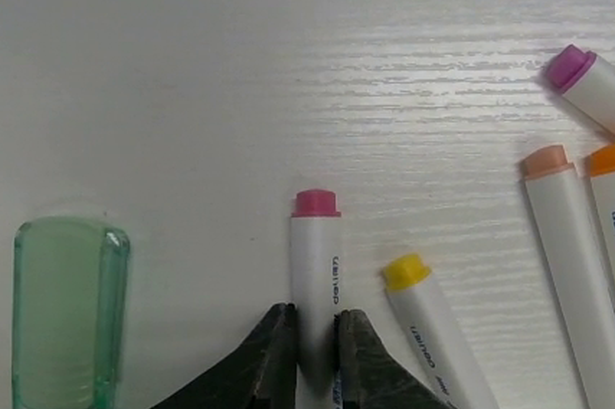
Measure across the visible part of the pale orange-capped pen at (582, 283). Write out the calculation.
True size ≈ 1.3 cm
Edges: (555, 291), (604, 277)
Apparent size = √((604 − 555)² + (291 − 277)²) = 51 px
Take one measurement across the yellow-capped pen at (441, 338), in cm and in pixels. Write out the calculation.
True size ≈ 1.4 cm
Edges: (413, 353), (459, 330)
Apparent size = √((459 − 413)² + (353 − 330)²) = 51 px
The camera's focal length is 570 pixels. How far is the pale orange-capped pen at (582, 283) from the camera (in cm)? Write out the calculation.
Depth = focal length × true size / apparent size = 570 × 1.3 / 51 = 14.5 cm
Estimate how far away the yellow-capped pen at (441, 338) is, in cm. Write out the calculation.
Depth = focal length × true size / apparent size = 570 × 1.4 / 51 = 15.6 cm
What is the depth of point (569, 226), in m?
0.14
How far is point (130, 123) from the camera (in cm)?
14.8
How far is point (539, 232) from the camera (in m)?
0.15
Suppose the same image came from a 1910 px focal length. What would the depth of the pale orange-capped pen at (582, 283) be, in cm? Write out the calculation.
Depth = focal length × true size / apparent size = 1910 × 1.3 / 51 = 48.7 cm
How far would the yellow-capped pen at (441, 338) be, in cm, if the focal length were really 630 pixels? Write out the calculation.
Depth = focal length × true size / apparent size = 630 × 1.4 / 51 = 17.3 cm
